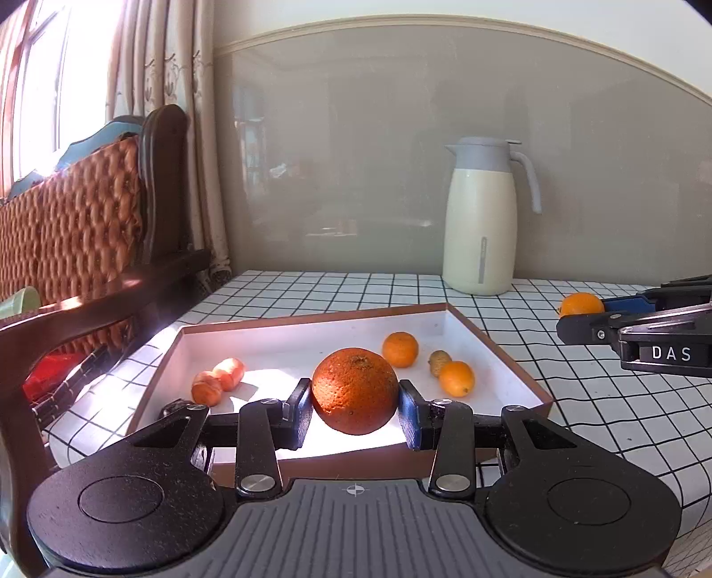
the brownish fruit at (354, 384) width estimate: 4 cm.
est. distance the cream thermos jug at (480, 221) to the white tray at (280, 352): 37 cm.
